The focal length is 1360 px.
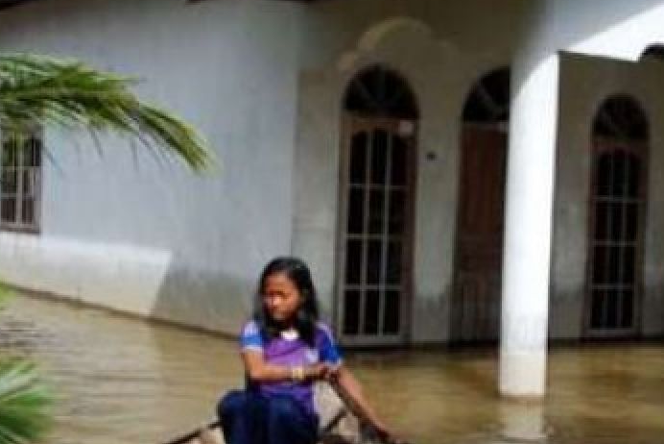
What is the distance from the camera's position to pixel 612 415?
9958 mm

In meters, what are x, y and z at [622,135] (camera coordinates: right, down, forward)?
(3.16, -0.94, 14.68)

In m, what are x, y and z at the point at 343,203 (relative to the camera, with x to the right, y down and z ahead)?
(0.12, -0.18, 13.00)

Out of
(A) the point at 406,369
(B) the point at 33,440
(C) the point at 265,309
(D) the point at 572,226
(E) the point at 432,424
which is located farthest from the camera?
(D) the point at 572,226

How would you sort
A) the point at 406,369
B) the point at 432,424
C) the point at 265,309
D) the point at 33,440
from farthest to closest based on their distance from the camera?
the point at 406,369
the point at 432,424
the point at 265,309
the point at 33,440

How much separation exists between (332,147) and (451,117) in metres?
1.39

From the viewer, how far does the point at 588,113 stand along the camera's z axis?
14.3m

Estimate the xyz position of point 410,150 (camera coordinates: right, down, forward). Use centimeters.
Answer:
(77, -70, 1334)

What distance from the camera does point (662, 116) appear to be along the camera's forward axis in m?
15.0

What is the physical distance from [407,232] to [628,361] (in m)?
2.50

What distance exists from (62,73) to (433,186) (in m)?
8.05

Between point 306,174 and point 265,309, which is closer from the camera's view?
point 265,309

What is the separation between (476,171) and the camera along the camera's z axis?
45.2 ft

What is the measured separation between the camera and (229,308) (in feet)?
44.8

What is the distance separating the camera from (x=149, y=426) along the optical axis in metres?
9.01

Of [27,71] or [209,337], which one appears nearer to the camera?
[27,71]

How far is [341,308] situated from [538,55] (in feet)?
13.0

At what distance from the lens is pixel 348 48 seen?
1251 cm

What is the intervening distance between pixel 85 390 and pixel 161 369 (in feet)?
3.88

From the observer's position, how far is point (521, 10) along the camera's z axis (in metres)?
10.1

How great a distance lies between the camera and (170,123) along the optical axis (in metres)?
6.06

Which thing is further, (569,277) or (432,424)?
(569,277)

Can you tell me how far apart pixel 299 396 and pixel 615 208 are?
8999 millimetres
